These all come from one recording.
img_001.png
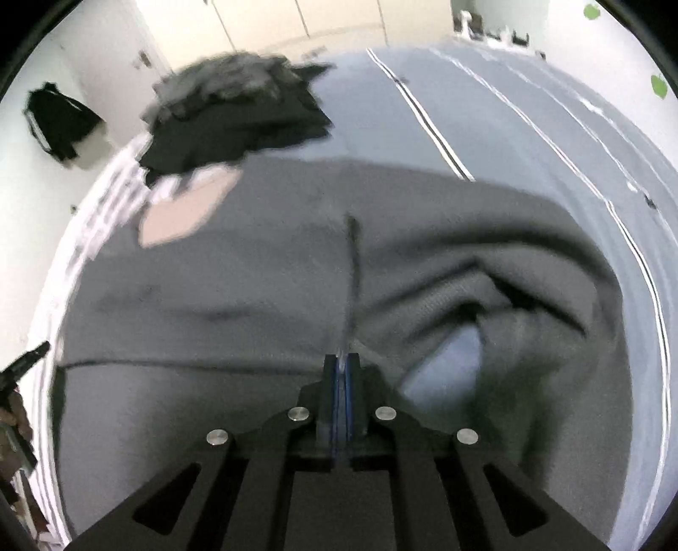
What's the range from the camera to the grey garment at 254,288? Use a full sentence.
The depth of the grey garment at 254,288 is 0.176 meters.
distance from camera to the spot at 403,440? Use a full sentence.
Measured from the camera, the spot at 403,440 is 0.065 meters away.
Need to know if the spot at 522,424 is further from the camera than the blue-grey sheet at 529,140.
No.
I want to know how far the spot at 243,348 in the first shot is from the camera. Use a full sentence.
The distance from the camera to the spot at 243,348 in the first shot is 0.159 meters.
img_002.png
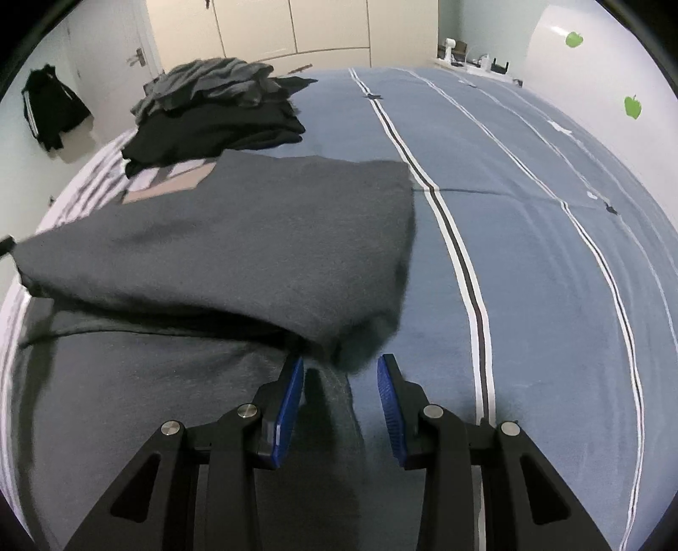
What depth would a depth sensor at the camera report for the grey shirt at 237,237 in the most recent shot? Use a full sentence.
Looking through the camera, the grey shirt at 237,237 in the most recent shot is about 0.164 meters away.
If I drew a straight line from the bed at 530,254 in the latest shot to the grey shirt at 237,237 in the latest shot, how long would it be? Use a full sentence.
The estimated distance from the grey shirt at 237,237 in the latest shot to the bed at 530,254 in the latest shot is 0.231 meters.
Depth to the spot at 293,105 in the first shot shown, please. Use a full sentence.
From the look of it, the spot at 293,105 in the first shot shown is 0.304 meters from the camera.
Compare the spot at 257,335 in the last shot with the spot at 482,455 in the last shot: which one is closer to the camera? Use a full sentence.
Of the spot at 257,335 in the last shot and the spot at 482,455 in the last shot, the lower depth value goes to the spot at 482,455 in the last shot.
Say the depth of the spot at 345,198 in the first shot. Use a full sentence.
Along the camera's viewing axis, the spot at 345,198 in the first shot is 0.210 meters out.
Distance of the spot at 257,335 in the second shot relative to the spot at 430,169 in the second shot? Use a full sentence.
The real-world distance between the spot at 430,169 in the second shot and the spot at 257,335 in the second shot is approximately 0.241 meters.
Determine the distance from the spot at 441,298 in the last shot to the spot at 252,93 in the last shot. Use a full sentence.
From the spot at 441,298 in the last shot to the spot at 252,93 in the last shot it is 0.417 meters.
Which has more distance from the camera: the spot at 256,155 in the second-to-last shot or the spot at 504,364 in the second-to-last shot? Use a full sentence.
From the camera's viewpoint, the farther of the spot at 504,364 in the second-to-last shot and the spot at 256,155 in the second-to-last shot is the spot at 256,155 in the second-to-last shot.
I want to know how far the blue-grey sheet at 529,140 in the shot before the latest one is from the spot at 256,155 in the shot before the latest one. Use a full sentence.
Taking depth into account, the blue-grey sheet at 529,140 in the shot before the latest one and the spot at 256,155 in the shot before the latest one are 0.346 meters apart.
